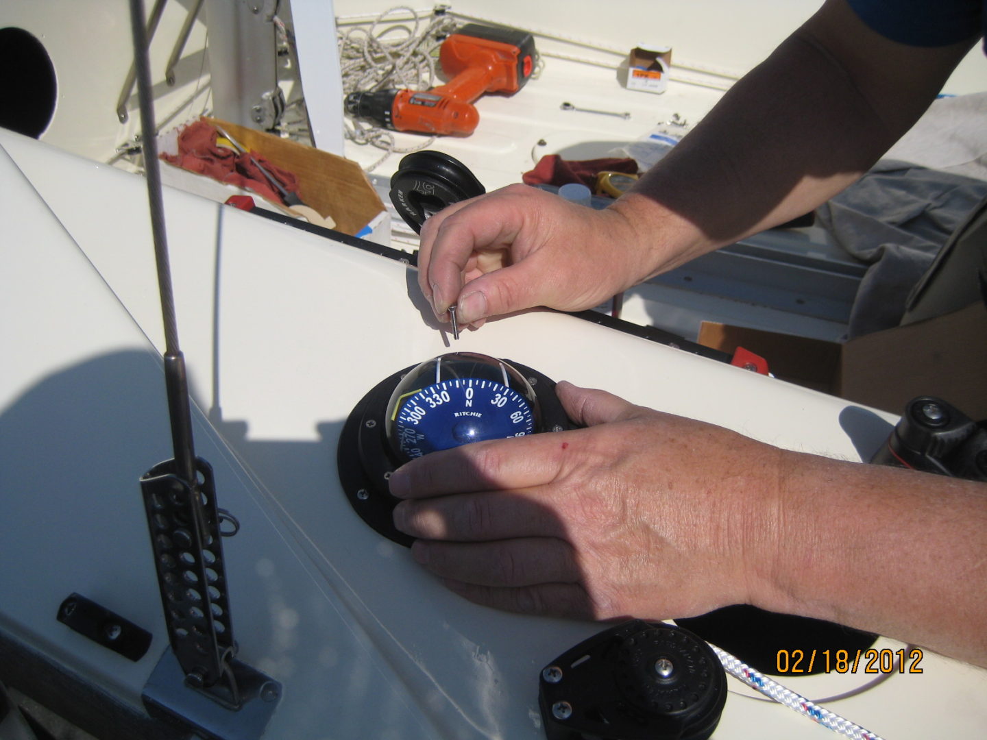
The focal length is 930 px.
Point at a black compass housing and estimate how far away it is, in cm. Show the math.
Position in the image: (382, 455)
Endpoints: (340, 477), (550, 378)
Span in the image = sqrt((550 - 340)^2 + (477 - 378)^2) = 232 px
Actual span: about 13.3 cm
Depth = focal length * actual span / span in the image = 930 * 13.3 / 232 = 53.3 cm
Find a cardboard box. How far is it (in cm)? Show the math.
Position in the image: (313, 176)
Endpoints: (161, 142), (386, 210)
Span in the image = sqrt((386 - 161)^2 + (210 - 142)^2) = 235 px
Actual span: about 23.8 cm
Depth = focal length * actual span / span in the image = 930 * 23.8 / 235 = 94.2 cm
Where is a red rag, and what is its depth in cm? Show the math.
Position in the image: (227, 163)
Endpoints: (179, 142), (296, 192)
Span in the image = sqrt((296 - 179)^2 + (192 - 142)^2) = 127 px
Actual span: about 13.1 cm
Depth = focal length * actual span / span in the image = 930 * 13.1 / 127 = 95.9 cm
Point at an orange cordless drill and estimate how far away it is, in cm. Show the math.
Position in the image: (465, 84)
Endpoints: (360, 118), (534, 42)
Span in the image = sqrt((534 - 360)^2 + (118 - 42)^2) = 190 px
Actual span: about 24.7 cm
Depth = focal length * actual span / span in the image = 930 * 24.7 / 190 = 120.9 cm
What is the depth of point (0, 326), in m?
0.54
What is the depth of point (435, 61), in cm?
131.0
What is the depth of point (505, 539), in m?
0.49
